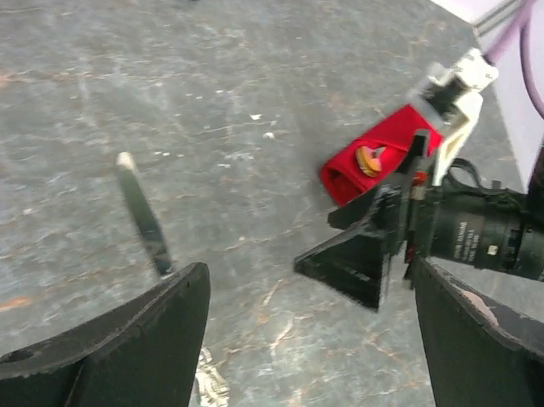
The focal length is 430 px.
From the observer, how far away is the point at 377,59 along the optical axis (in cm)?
64.9

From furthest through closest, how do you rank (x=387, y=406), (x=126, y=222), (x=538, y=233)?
1. (x=387, y=406)
2. (x=126, y=222)
3. (x=538, y=233)

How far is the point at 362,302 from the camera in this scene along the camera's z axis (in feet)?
1.050

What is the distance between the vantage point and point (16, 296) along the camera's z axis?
309 millimetres

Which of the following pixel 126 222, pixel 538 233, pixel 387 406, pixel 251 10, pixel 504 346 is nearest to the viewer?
pixel 504 346

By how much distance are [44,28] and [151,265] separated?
21.8 cm

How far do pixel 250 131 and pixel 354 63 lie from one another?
236 mm

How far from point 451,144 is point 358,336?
0.249 m

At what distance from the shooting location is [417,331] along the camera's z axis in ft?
1.652

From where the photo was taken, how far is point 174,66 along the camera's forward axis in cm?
44.3

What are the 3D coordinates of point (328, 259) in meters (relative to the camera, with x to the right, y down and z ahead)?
(0.043, 0.043, 0.325)

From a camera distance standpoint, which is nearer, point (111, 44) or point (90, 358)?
point (90, 358)

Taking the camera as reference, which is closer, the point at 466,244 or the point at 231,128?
the point at 466,244

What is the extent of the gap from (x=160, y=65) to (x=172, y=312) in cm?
36.9

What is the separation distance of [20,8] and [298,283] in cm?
33.8

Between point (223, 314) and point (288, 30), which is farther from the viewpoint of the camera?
point (288, 30)

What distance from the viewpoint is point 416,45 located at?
28.79 inches

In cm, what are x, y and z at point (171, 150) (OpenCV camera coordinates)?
(-9.0, -4.8, 40.9)

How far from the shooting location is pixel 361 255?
0.307m

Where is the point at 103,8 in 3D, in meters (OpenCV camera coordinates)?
(-0.153, -0.180, 0.421)

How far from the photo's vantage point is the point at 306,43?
1.863 ft

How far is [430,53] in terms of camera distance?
751 millimetres

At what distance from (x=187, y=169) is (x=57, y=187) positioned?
10.9 cm
